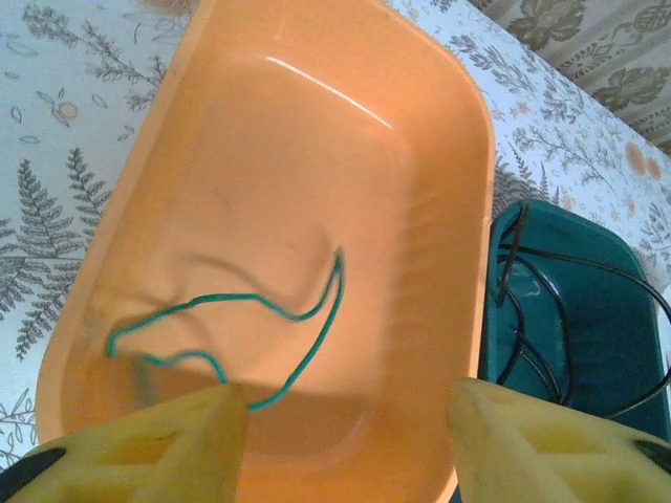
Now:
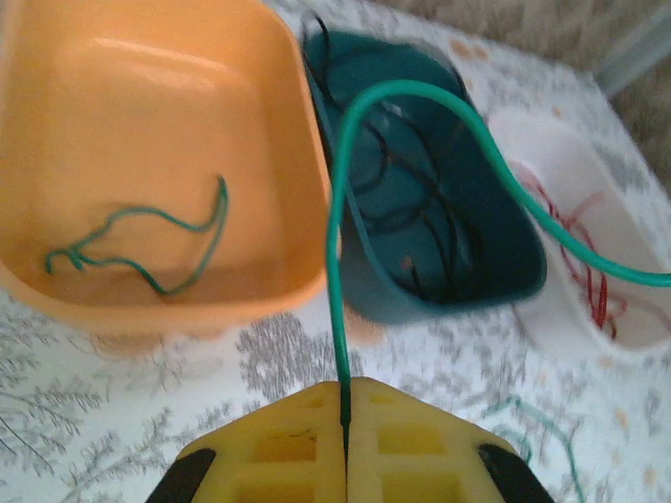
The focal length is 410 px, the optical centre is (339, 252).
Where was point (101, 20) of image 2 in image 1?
[281, 43]
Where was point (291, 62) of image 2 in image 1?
[481, 174]
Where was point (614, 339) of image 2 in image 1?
out of view
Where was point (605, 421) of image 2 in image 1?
out of view
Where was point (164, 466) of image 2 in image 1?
out of view
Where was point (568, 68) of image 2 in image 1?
out of view
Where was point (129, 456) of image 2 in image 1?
out of view
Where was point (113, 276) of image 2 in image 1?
[184, 377]
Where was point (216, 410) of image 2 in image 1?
out of view
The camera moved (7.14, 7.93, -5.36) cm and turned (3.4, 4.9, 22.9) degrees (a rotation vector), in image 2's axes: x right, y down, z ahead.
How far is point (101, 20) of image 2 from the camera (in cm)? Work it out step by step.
Match in image 1: (281, 43)
Lens distortion: small
Without the rotation = (281, 43) rotated by (-3.4, -4.9, -22.9) degrees = (175, 113)
Shift in y = 113 − 20 = 93 px
Pixels from centre = 113 − 252 = -139 px
Depth = (focal length × move down − pixels from centre × move ahead) ÷ shift = (410 × 7.93 − (-139) × (-5.36)) ÷ 93 = (3251.3 − 745.04) ÷ 93 = 2506.26 ÷ 93 = 26.9 cm
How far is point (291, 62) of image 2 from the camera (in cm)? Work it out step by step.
Match in image 1: (481, 174)
Lens distortion: small
Without the rotation = (481, 174) rotated by (-3.4, -4.9, -22.9) degrees = (407, 159)
Shift in x = 407 − 291 = 116 px
Pixels from centre = 407 − 339 = 68 px
Depth = (focal length × move right − pixels from centre × move ahead) ÷ shift = (410 × 7.14 − 68 × (-5.36)) ÷ 116 = (2927.4 − (-364.48)) ÷ 116 = 3291.88 ÷ 116 = 28.4 cm
